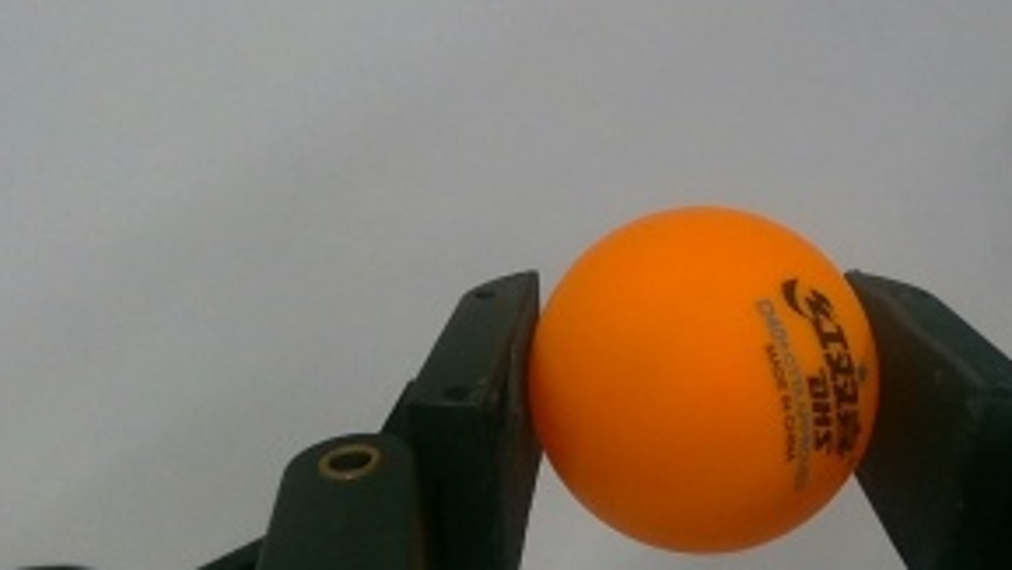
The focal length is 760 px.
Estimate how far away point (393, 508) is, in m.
0.066
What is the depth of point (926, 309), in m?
0.092
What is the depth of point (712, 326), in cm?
8.2
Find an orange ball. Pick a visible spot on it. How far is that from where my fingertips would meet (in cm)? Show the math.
Where the fingertips would meet: at (677, 375), depth ≈ 11.4 cm
Orange ball: at (702, 351), depth ≈ 8.1 cm
Ahead = object depth − fingertip depth = 8.1 − 11.4 = -3.3 cm
Right of the fingertips ≈ 0.0 cm
Down from the fingertips ≈ -0.5 cm
Straight-line distance = √(ahead² + right² + down²) = √((-3.3)² + 0.0² + (-0.5)²) = 3.3 cm
